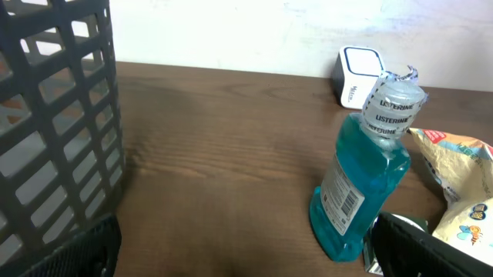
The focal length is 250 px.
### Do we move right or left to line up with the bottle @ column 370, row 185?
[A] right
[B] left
[A] right

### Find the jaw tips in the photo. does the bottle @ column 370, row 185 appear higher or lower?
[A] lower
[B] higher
[B] higher

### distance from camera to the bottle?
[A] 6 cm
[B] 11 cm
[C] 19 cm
[C] 19 cm

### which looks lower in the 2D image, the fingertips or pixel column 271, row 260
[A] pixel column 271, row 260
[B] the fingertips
[A] pixel column 271, row 260

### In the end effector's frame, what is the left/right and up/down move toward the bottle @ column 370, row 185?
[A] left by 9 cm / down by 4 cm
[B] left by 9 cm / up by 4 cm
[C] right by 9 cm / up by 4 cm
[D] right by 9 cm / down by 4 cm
[D] right by 9 cm / down by 4 cm

